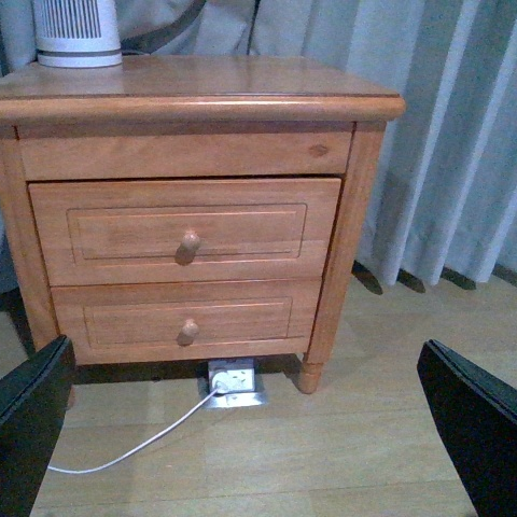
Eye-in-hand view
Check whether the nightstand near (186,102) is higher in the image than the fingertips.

yes

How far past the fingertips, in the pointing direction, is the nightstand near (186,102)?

37.8 centimeters

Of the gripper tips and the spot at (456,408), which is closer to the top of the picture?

the gripper tips

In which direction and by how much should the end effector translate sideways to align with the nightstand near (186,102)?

2.8 centimeters left

